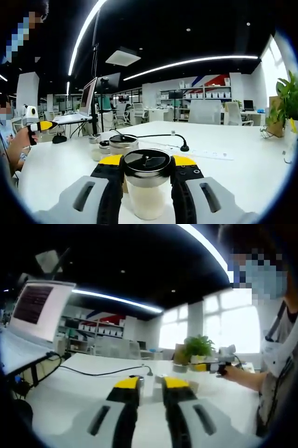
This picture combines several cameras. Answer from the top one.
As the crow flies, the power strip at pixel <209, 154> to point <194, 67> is 195.6 in.
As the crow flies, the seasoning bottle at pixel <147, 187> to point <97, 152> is 10.0 in.
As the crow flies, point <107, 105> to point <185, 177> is 75.9 in.
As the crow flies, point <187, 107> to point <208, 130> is 181.4 in.
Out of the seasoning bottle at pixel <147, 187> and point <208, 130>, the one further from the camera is point <208, 130>.
